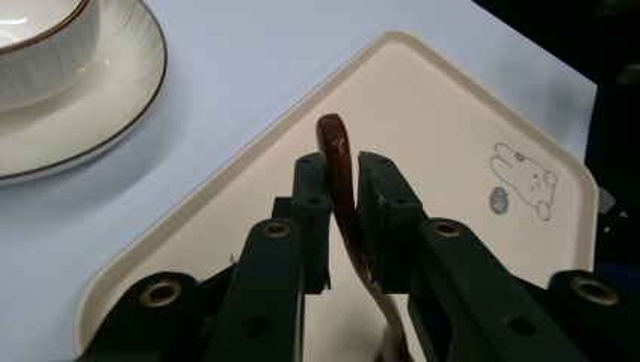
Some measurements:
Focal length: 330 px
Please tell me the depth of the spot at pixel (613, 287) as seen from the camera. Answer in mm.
It's about 61 mm away.
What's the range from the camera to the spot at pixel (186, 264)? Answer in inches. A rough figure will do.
Approximately 7 in.
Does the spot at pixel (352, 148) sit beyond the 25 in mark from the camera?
No.
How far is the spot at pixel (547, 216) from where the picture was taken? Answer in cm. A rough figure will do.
It's roughly 30 cm from the lens.
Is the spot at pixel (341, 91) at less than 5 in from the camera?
No.
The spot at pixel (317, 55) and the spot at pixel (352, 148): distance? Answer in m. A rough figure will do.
approx 0.10 m
